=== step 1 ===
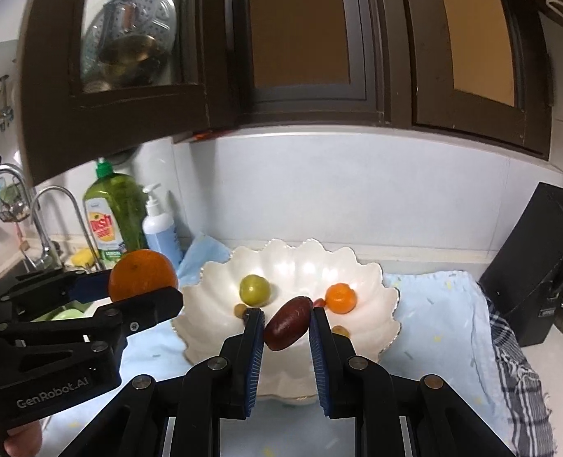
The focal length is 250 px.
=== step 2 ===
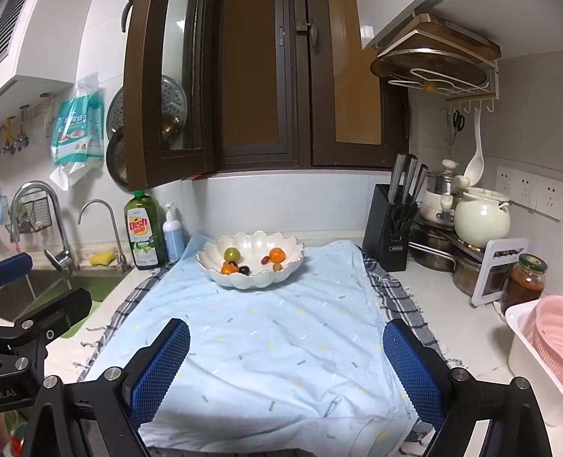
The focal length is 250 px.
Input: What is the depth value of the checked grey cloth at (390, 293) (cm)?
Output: 54.8
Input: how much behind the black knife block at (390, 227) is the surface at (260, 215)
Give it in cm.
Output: 17.1
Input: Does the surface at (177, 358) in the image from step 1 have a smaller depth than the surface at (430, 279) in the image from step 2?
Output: Yes.
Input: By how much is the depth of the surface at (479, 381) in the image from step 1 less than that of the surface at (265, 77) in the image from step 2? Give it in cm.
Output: 59.0
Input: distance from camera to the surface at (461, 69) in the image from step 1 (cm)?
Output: 30.0
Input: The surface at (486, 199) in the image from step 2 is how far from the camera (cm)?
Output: 43.4
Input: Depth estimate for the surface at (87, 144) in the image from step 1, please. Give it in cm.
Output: 19.0
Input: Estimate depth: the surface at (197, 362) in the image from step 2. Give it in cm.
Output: 36.2
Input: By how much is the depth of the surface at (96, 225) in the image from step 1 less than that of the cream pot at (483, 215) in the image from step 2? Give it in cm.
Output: 6.4
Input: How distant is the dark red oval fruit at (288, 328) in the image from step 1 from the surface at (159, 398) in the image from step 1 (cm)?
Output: 6.3
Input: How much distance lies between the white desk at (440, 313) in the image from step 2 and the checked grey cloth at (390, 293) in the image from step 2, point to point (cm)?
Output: 13.3
